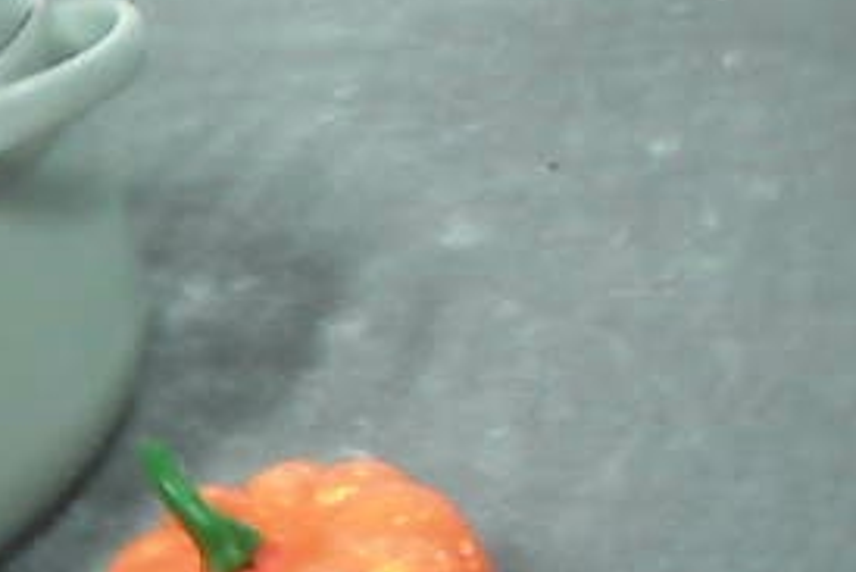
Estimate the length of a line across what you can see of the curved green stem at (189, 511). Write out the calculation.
Real size: about 2.8 cm
Opposite edges: (143, 465), (245, 567)
Size in the image = sqrt((245 - 143)^2 + (567 - 465)^2) = 144 px
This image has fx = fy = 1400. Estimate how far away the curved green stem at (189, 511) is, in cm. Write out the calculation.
Depth = focal length * real size / size in the image = 1400 * 2.8 / 144 = 27.2 cm
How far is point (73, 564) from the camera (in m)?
0.36
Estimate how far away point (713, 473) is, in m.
0.35
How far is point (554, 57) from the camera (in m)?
0.61
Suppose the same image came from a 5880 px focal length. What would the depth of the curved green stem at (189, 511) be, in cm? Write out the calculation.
Depth = focal length * real size / size in the image = 5880 * 2.8 / 144 = 114.3 cm
